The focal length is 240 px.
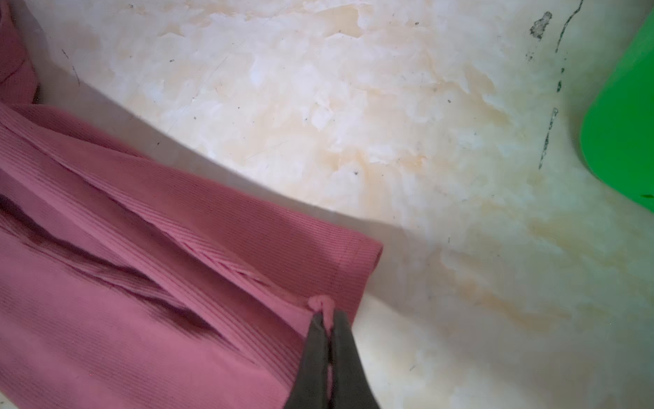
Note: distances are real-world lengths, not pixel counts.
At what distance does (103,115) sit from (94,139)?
0.085ft

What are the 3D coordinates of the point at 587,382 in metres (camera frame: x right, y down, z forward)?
(0.142, 0.091, 0.130)

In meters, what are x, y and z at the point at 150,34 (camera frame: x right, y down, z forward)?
(-0.158, -0.143, 0.208)

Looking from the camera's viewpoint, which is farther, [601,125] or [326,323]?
[601,125]

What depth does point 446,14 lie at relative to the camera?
17.5cm

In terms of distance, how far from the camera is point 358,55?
0.586 ft

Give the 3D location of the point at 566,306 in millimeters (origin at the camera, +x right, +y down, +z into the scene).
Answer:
(138, 55, 136)

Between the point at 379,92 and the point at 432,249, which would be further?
the point at 379,92

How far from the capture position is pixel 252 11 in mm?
198

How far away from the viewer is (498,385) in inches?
5.30

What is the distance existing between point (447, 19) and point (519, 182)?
0.125m

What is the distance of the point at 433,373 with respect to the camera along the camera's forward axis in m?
0.139

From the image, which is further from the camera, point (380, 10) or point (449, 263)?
point (380, 10)

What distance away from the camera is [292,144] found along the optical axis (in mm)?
173

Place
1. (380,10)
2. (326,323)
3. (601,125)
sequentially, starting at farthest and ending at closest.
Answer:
1. (380,10)
2. (601,125)
3. (326,323)

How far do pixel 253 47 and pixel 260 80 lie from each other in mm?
30

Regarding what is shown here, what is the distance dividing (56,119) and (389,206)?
0.894 ft

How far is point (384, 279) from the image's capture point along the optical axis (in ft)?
0.495

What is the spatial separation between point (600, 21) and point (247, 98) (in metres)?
0.258

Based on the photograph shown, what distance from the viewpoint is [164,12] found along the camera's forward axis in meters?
0.210

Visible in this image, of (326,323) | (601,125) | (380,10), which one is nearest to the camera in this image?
(326,323)

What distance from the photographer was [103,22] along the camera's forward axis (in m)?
0.217

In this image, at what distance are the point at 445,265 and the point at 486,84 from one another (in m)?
0.121
